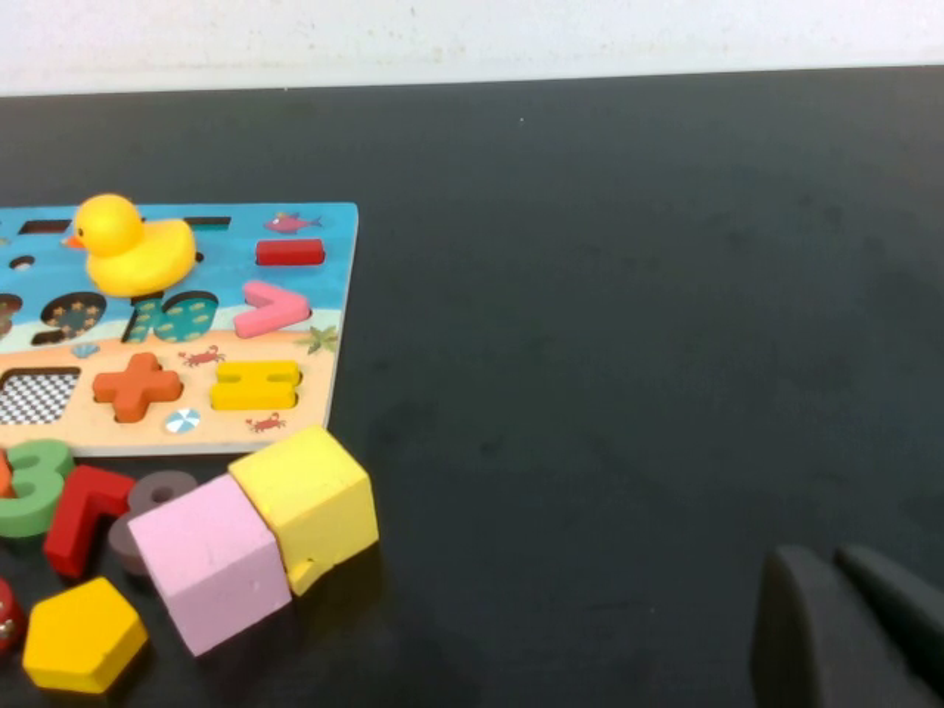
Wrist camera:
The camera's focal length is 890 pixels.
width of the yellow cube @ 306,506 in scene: 35 mm.
